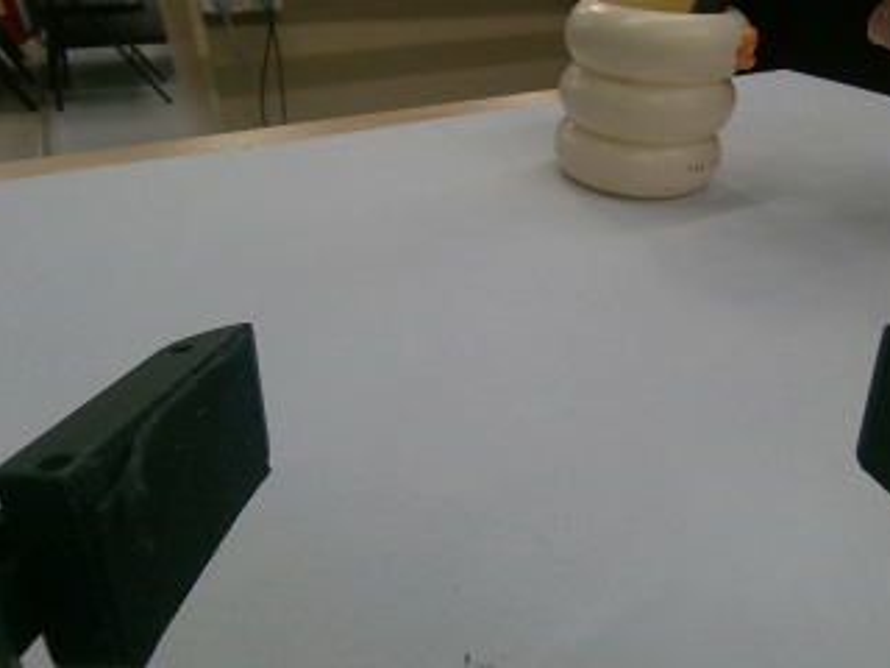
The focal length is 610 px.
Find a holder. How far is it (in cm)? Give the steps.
Location: (646, 107)
Edges: (559, 88), (734, 105)
Span in pixels = √((734 − 559)² + (105 − 88)²) = 176 px
Real span ≈ 9.9 cm
Depth = focal length × real span / span in pixels = 610 × 9.9 / 176 = 34.3 cm
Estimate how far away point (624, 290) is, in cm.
27.4
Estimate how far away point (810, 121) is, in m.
0.52
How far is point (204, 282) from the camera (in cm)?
26.1
